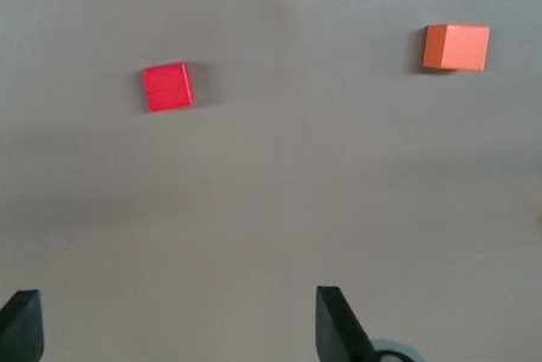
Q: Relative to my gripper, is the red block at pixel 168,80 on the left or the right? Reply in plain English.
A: With respect to the fingers, the red block at pixel 168,80 is located on the left.
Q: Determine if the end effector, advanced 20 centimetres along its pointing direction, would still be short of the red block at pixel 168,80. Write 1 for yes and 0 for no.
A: 1
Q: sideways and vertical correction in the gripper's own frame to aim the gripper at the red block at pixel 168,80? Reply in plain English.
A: To center the red block at pixel 168,80 on the tool axis, the gripper moves 3.8 centimetres to the left and 7.6 centimetres up.
